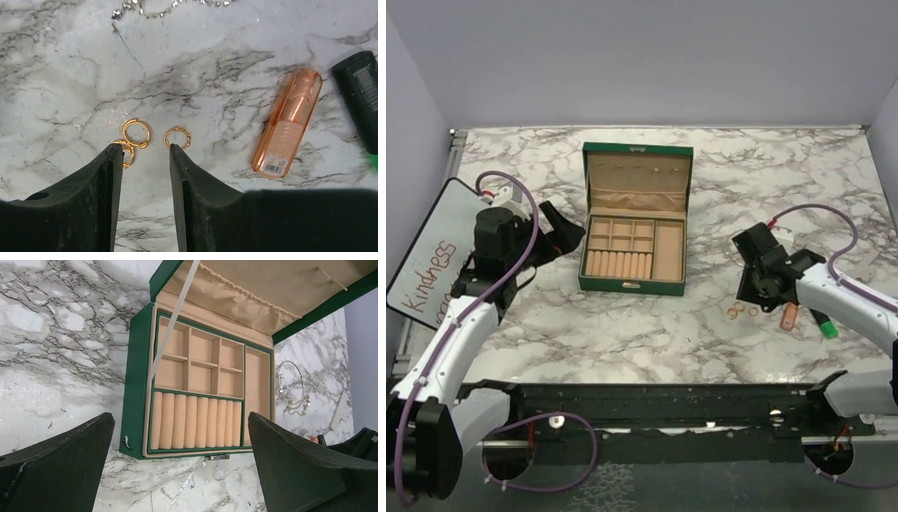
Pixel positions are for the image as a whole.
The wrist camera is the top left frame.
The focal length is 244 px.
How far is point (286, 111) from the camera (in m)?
0.171
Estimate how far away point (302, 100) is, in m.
0.166
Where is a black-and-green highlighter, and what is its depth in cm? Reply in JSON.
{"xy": [368, 103], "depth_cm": 16.2}
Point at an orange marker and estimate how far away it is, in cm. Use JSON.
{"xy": [287, 123], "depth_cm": 17.2}
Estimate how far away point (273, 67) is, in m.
0.171
